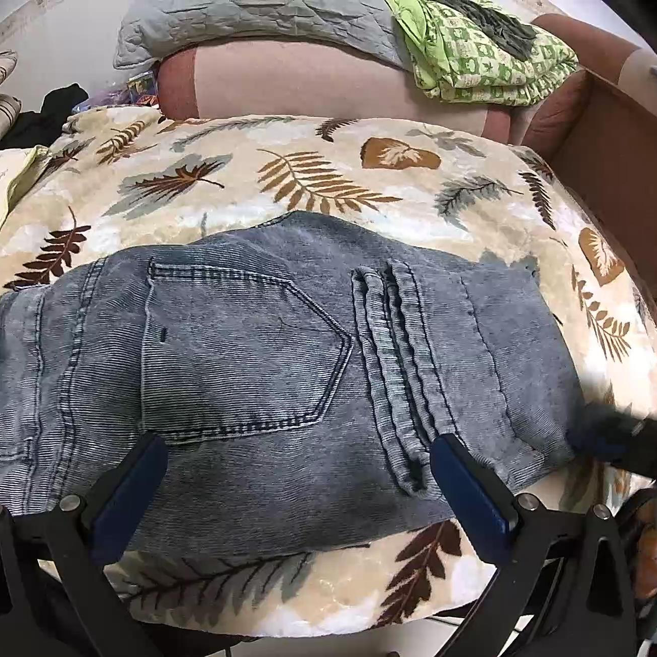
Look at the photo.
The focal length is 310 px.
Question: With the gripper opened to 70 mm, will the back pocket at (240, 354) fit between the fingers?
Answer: No

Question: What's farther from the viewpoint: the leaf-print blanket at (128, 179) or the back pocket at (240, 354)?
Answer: The leaf-print blanket

